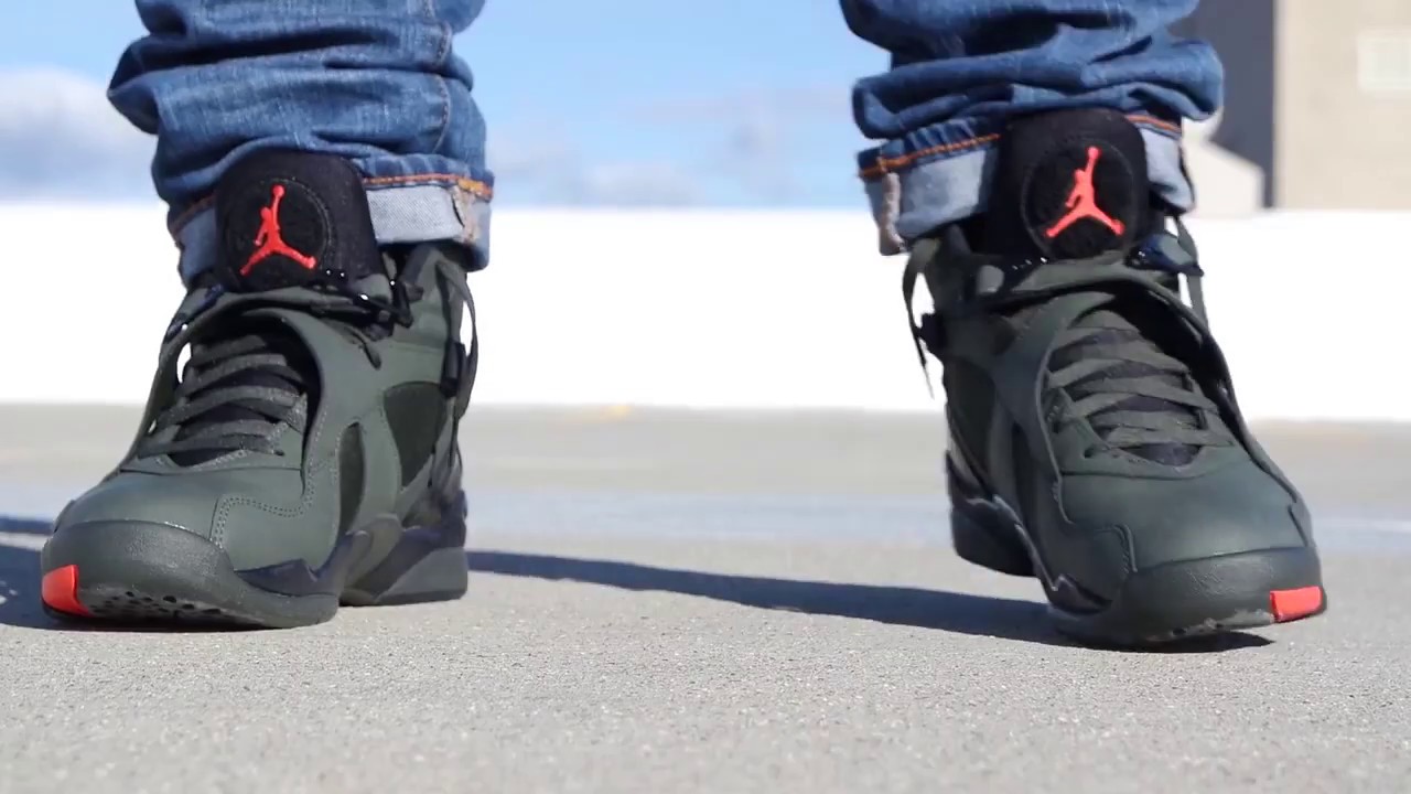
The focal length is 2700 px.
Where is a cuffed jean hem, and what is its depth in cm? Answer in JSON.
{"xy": [966, 174], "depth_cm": 120.9}
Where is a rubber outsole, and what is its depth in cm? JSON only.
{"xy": [227, 592], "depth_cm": 109.4}
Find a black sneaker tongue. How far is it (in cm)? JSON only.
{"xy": [1079, 221], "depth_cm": 117.0}
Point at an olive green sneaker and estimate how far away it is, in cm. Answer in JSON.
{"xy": [1101, 403], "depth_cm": 115.3}
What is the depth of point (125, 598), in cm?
108.5
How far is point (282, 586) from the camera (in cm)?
111.5
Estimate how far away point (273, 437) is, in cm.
115.0
